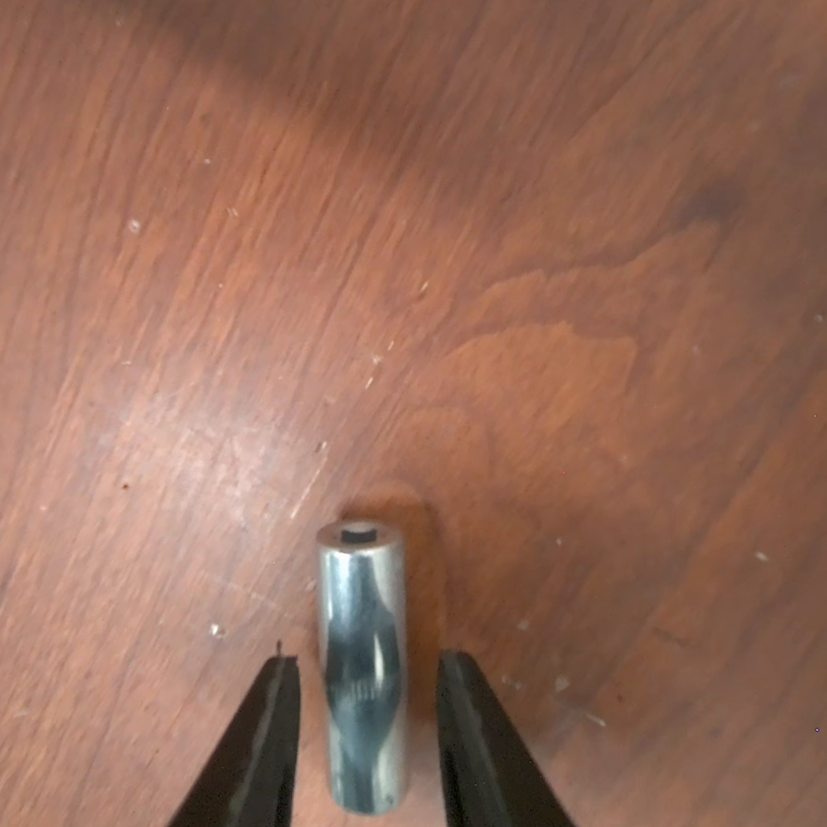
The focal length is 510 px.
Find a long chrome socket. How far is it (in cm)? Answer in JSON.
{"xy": [359, 549], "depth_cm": 9.2}
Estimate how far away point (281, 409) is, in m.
0.10
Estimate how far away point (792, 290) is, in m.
0.09
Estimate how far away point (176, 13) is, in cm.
9.9
